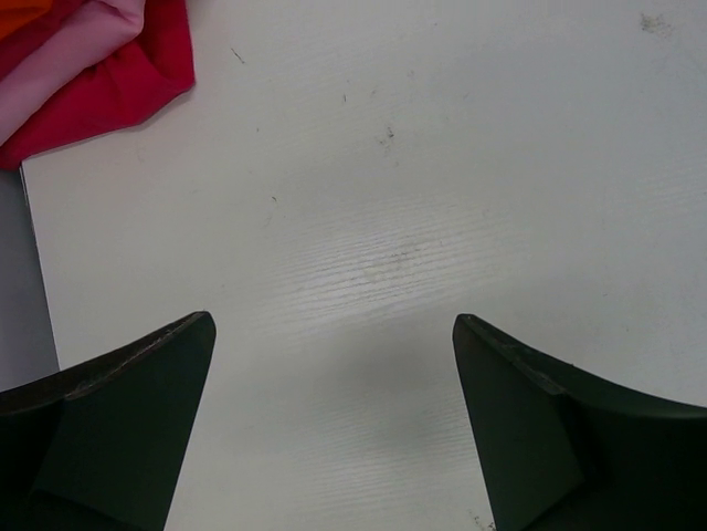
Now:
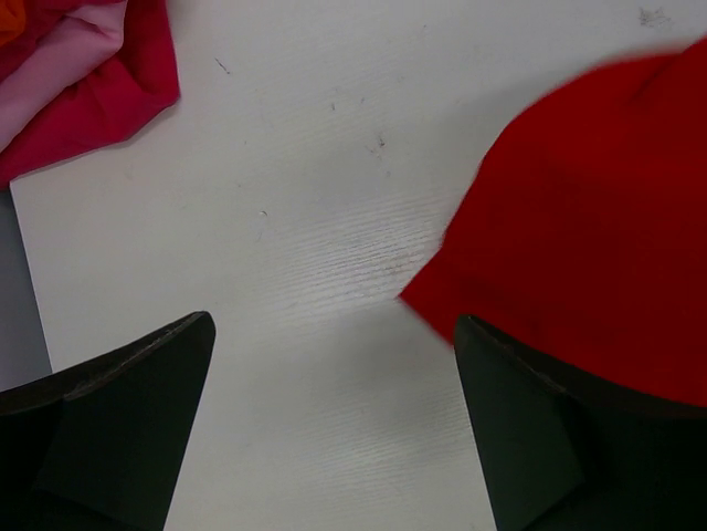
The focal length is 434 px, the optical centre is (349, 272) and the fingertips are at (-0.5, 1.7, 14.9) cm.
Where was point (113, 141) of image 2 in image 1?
[127, 123]
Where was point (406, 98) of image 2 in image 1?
[416, 92]
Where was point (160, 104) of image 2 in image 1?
[176, 89]
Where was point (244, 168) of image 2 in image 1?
[255, 155]
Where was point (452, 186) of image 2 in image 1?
[458, 177]
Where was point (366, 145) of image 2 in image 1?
[375, 136]
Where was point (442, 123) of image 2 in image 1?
[450, 117]
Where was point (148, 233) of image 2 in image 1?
[158, 217]
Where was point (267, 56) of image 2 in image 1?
[282, 47]
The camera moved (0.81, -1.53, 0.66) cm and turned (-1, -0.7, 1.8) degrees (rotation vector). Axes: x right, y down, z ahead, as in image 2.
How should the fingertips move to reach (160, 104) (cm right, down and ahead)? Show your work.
Same point in image 1: (176, 89)
Lens distortion: small
With the camera's turn undone = (176, 89) rotated by (1, 0.7, -1.8) degrees = (175, 86)
Shift in y = 86 - 104 = -18 px
Pixels from centre = 86 - 272 = -186 px
Depth = (focal length · move down - pixels from centre · move ahead) / shift = (434 · (-1.53) - (-186) · 0.66) / (-18) = (-664.02 - (-122.76)) / (-18) = -541.26 / (-18) = 30.1 cm
Right of the camera ≈ -13.2 cm
Down from the camera ≈ -11.8 cm
From the fingertips = (right, down, depth) - fingertips = (-13.2, -11.8, 30.1) - (-0.5, 1.7, 14.9) = (-12.7, -13.5, 15.2) cm
Between the fingers? no
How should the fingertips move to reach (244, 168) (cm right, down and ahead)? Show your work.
Same point in image 1: (255, 155)
Lens distortion: small
With the camera's turn undone = (255, 155) rotated by (1, 0.7, -1.8) degrees = (256, 150)
Shift in y = 150 - 168 = -18 px
Pixels from centre = 150 - 272 = -122 px
Depth = (focal length · move down - pixels from centre · move ahead) / shift = (434 · (-1.53) - (-122) · 0.66) / (-18) = (-664.02 - (-80.52)) / (-18) = -583.5 / (-18) = 32.4 cm
Right of the camera = (x - centre x) · depth / focal length = (244 - 349) · 32.4 / 434 = -7.8 cm
Down from the camera = (y - centre y) · depth / focal length = (168 - 272) · 32.4 / 434 = -7.8 cm
From the fingertips = (right, down, depth) - fingertips = (-7.8, -7.8, 32.4) - (-0.5, 1.7, 14.9) = (-7.3, -9.5, 17.5) cm
Between the fingers? no
